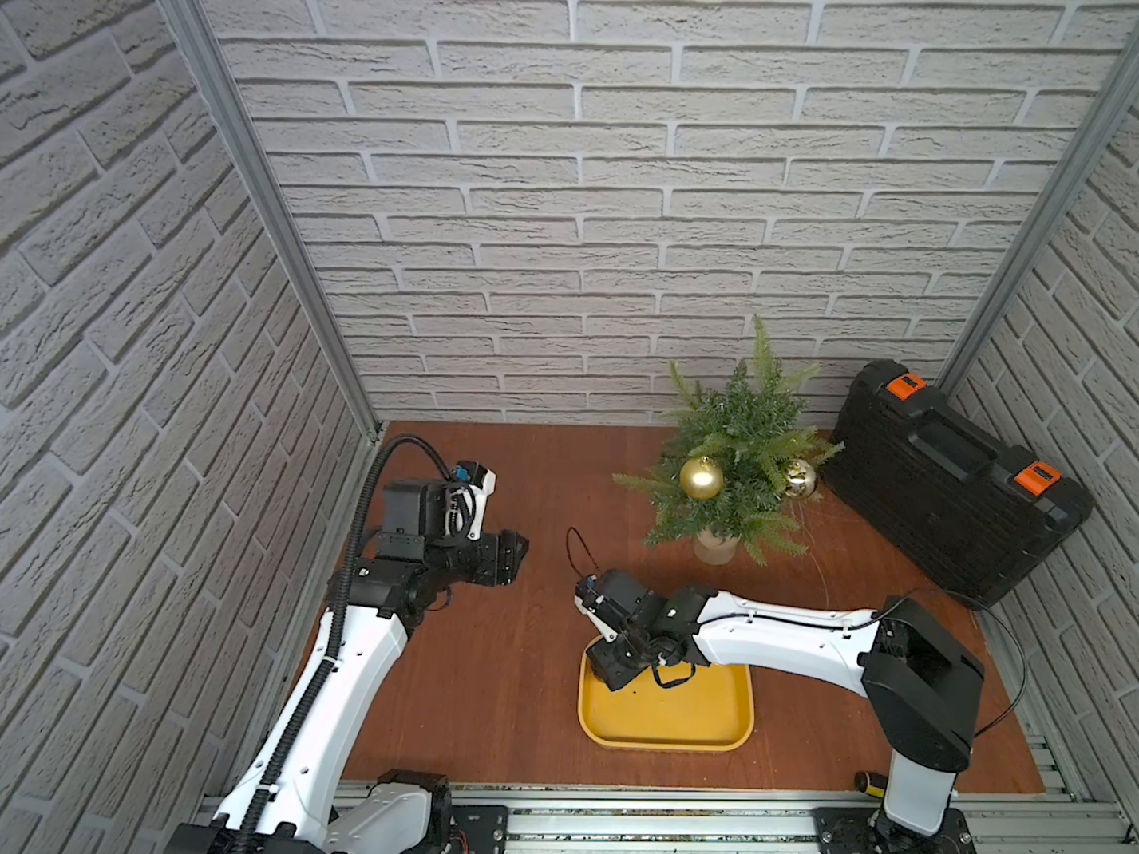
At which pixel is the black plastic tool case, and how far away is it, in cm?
(972, 512), 86.3 cm
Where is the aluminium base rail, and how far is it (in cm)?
(486, 837), 75.1 cm
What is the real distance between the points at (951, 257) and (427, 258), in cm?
88.8
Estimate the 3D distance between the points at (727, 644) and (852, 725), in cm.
39.8
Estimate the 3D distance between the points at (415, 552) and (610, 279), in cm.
63.8
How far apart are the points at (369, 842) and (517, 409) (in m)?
0.87
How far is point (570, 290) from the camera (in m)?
1.03
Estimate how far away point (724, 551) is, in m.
1.00
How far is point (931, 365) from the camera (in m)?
1.15
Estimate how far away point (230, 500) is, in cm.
81.8
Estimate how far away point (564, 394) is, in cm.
121.0
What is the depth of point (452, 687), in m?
0.88
